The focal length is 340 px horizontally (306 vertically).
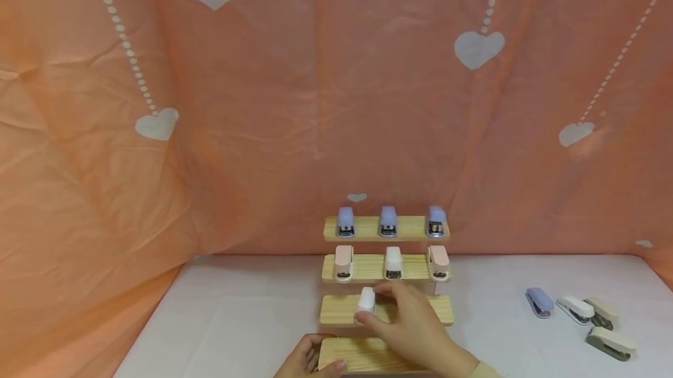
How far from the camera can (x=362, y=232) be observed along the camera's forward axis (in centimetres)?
53.2

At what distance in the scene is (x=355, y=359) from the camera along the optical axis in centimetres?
48.7

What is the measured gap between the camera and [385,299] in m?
0.52

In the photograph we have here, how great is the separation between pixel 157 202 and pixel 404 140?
37.8cm

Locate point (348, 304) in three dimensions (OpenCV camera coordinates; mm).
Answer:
(20, 199, 518)

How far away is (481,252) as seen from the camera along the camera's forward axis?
0.67 m

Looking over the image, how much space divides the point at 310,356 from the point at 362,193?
29.2 centimetres

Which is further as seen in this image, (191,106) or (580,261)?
(580,261)

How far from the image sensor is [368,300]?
485mm

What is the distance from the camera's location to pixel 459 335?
0.55 m

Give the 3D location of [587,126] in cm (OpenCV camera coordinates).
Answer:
(37.2, -10.4, 46.6)

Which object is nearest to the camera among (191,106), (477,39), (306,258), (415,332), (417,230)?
(477,39)

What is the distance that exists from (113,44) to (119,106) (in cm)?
7.6

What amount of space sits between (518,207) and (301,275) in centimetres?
44.7

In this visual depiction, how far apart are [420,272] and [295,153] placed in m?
0.27

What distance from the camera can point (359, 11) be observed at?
1.173ft

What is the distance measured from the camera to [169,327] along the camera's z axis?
61.5 centimetres

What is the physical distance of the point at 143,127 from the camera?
482mm

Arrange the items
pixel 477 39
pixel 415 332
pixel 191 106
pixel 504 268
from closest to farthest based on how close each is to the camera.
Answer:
pixel 477 39 → pixel 415 332 → pixel 191 106 → pixel 504 268

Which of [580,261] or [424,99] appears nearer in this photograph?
[424,99]

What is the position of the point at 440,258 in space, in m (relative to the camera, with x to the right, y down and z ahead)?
(0.154, 0.116, 0.485)

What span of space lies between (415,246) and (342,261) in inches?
4.85

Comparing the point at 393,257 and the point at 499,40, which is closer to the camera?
the point at 499,40
